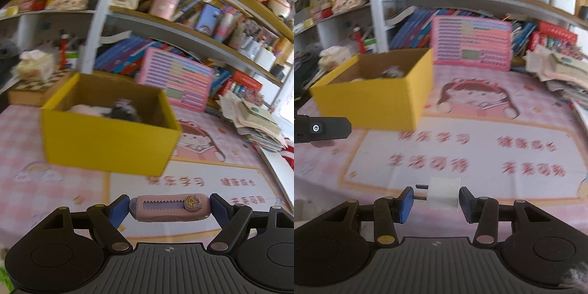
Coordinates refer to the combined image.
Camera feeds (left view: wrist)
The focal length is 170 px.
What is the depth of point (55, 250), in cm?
4.9
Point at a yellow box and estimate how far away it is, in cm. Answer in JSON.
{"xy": [107, 142], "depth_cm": 26.4}
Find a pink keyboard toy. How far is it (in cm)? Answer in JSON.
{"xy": [177, 79], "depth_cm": 64.7}
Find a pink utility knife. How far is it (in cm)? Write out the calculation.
Position in the image: (170, 207)
Edges: (169, 194), (170, 222)
Apparent size = sqrt((170 - 169)^2 + (222 - 194)^2) = 28 px
Actual size: about 2.2 cm
Distance from the camera = focal length * actual size / apparent size = 170 * 2.2 / 28 = 13.4 cm
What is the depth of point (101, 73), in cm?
59.9
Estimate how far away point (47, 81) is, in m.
0.399
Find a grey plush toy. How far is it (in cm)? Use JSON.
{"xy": [125, 112], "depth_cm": 37.0}
